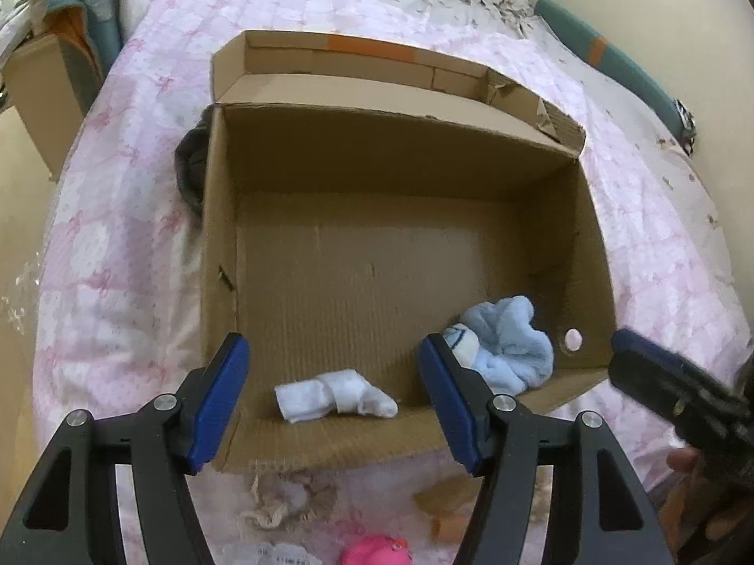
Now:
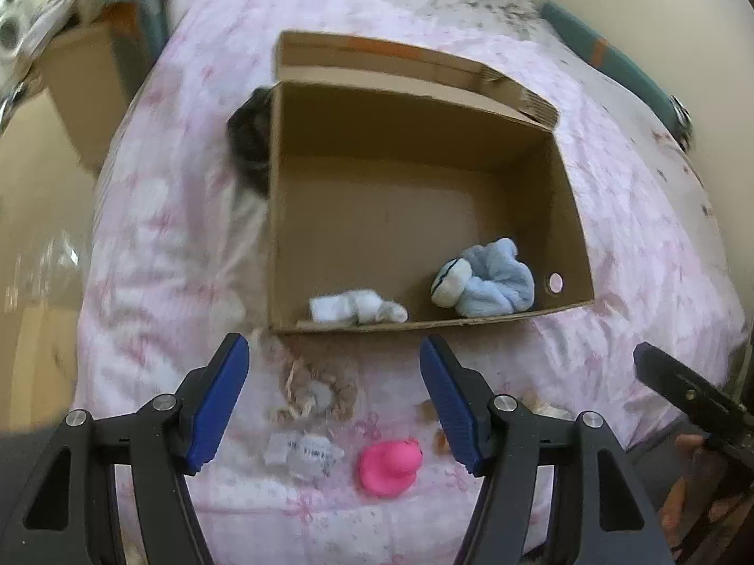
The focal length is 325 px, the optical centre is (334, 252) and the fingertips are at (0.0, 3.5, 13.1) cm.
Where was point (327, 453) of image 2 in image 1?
[302, 560]
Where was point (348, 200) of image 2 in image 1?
[324, 250]
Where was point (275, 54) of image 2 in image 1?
[214, 66]
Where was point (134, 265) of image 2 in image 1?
[77, 334]
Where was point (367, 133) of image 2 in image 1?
[346, 165]
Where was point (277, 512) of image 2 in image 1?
out of view
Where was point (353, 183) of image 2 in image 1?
[330, 227]
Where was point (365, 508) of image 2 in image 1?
out of view
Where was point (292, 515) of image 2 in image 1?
out of view
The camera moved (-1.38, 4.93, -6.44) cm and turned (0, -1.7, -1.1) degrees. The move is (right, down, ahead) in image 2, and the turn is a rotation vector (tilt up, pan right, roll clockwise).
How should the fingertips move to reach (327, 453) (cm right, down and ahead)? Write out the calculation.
Same point in image 1: (302, 560)
Lens distortion: too large to triangulate
Estimated depth: about 19.6 cm
Right of the camera: about -0.5 cm
Down from the camera: about 14.1 cm
Offset = (right, down, depth) - fingertips = (-0.5, 14.1, 19.6) - (0.0, 3.5, 13.1) = (-0.5, 10.6, 6.5) cm
If I closed now, would that point be between the fingertips? no
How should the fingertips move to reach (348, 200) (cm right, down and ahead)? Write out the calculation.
Same point in image 1: (324, 250)
Lens distortion: small
Without the rotation = (324, 250) rotated by (0, 1.7, 1.1) degrees = (334, 250)
Shift in y = 250 - 200 = 50 px
Pixels from centre = 250 - 252 = -2 px
Depth = (focal length * move down - pixels from centre * move ahead) / shift = (325 * 4.93 - (-2) * (-6.44)) / 50 = (1602.25 - 12.88) / 50 = 1589.37 / 50 = 31.8 cm
Right of the camera = (x - centre x) * depth / focal length = (348 - 334) * 31.8 / 325 = 1.4 cm
Down from the camera = (y - centre y) * depth / focal length = (200 - 252) * 31.8 / 325 = -5.1 cm
Offset = (right, down, depth) - fingertips = (1.4, -5.1, 31.8) - (0.0, 3.5, 13.1) = (1.4, -8.6, 18.7) cm
If I closed now, would that point be between the fingertips? no
